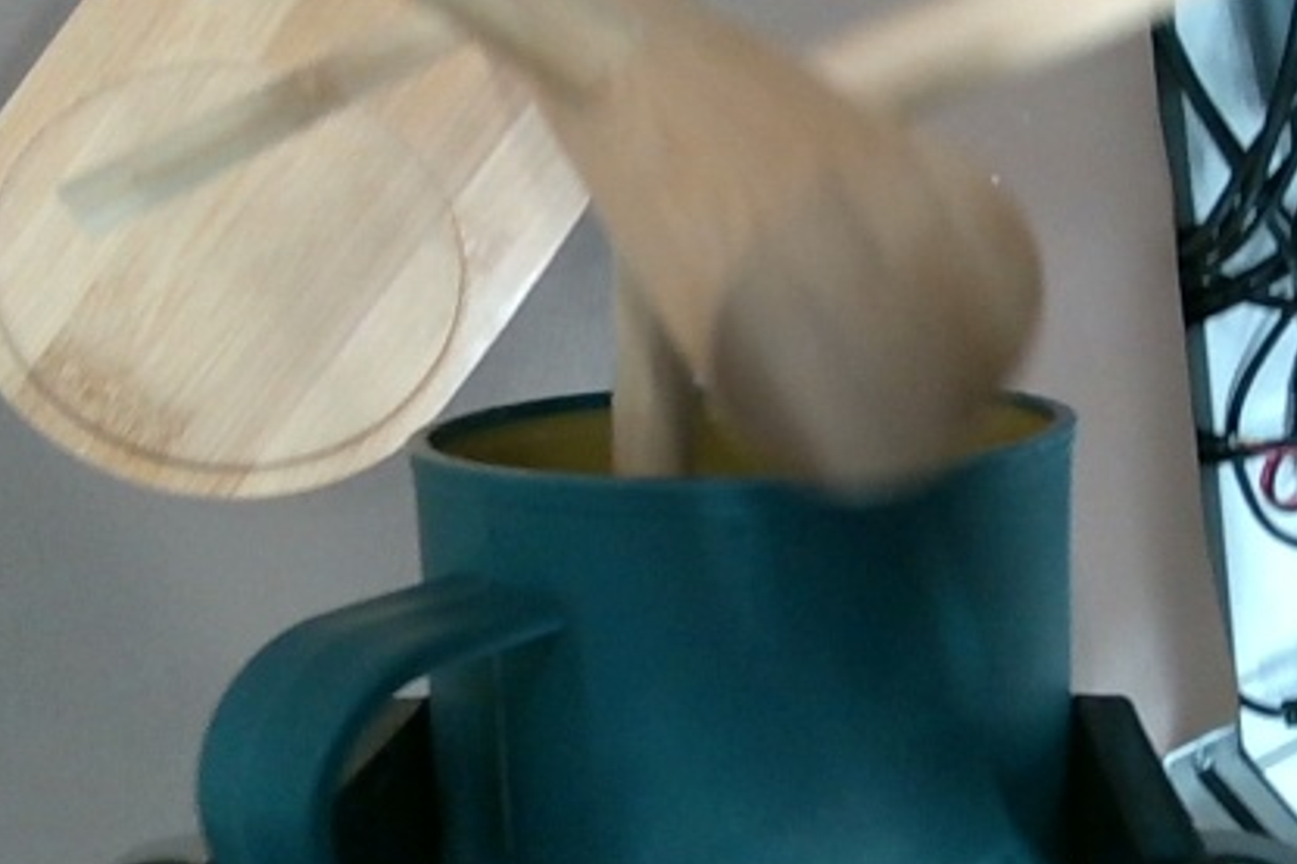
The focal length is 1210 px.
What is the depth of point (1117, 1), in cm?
10.7
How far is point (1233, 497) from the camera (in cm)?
52.5
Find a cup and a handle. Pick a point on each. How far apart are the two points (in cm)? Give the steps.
Cup: pixel (749, 709), depth: about 11.1 cm
Handle: pixel (300, 703), depth: about 9.9 cm
Difference across the image: about 3.6 cm
Depth difference = 11.1 - 9.9 = 1.2 cm
Distance = sqrt(difference across the image^2 + depth difference^2) = sqrt(3.6^2 + 1.2^2) = 3.8 cm
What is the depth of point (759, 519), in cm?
11.0
